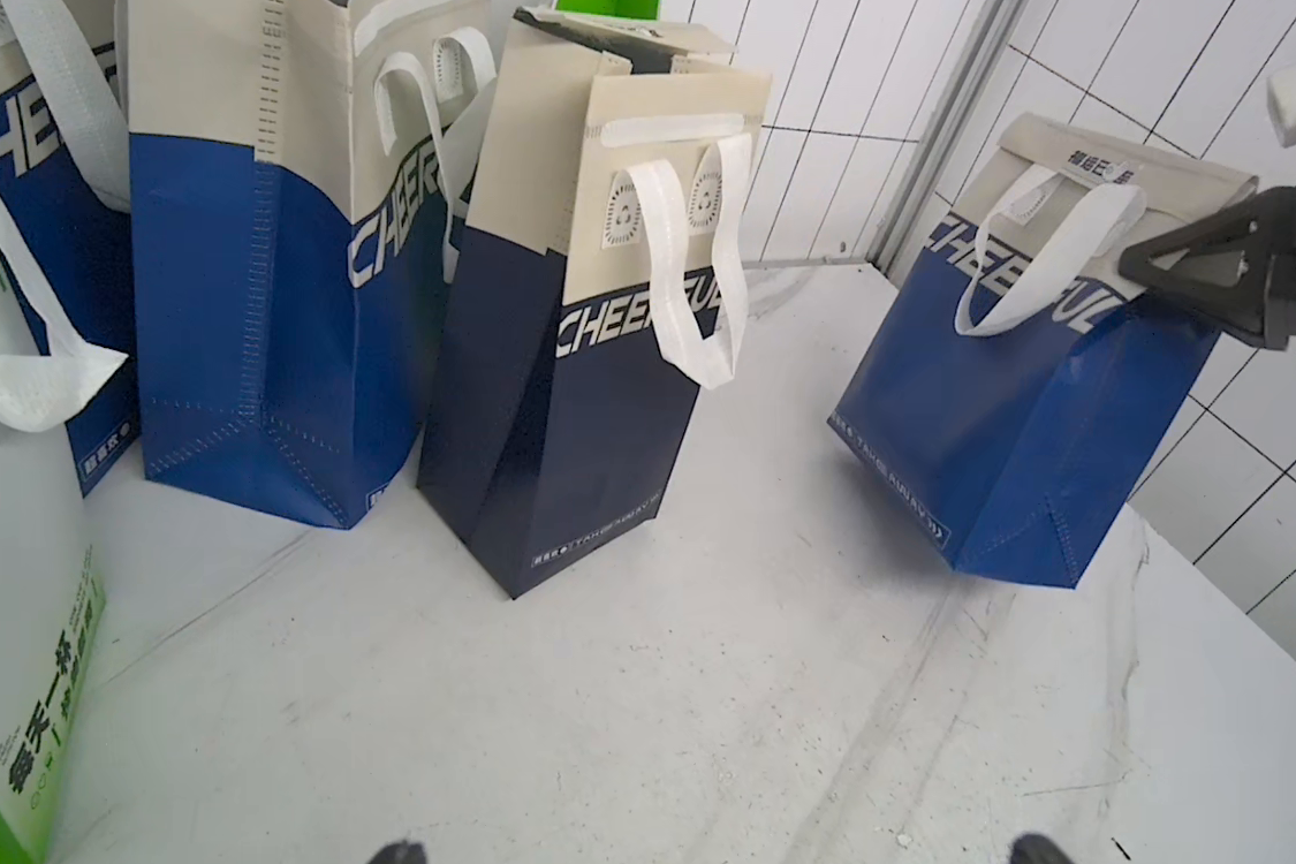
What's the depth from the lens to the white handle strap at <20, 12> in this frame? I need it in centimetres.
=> about 30.5 centimetres
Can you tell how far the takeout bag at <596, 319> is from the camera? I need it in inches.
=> about 14.4 inches
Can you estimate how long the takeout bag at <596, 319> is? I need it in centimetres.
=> about 27.8 centimetres
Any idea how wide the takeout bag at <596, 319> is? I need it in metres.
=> about 0.148 metres
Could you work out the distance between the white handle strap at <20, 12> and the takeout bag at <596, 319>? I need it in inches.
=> about 9.9 inches
